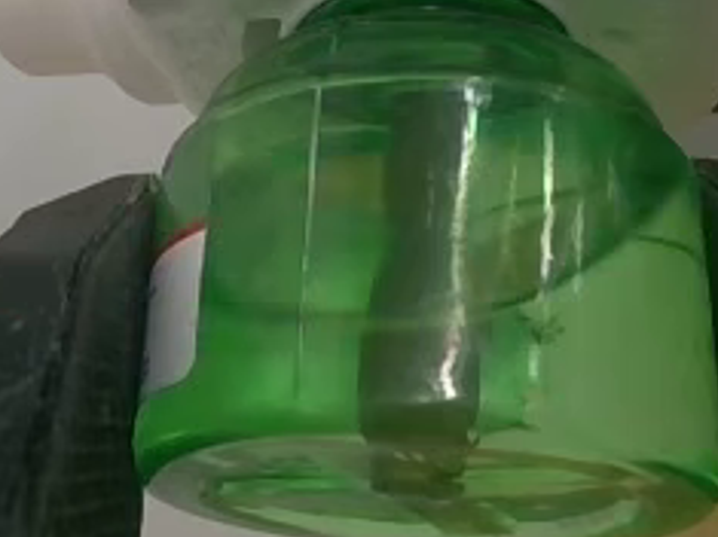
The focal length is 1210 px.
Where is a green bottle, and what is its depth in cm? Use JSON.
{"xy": [426, 337], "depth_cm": 7.1}
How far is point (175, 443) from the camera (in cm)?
7.4
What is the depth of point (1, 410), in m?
0.065
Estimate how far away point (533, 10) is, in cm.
8.7
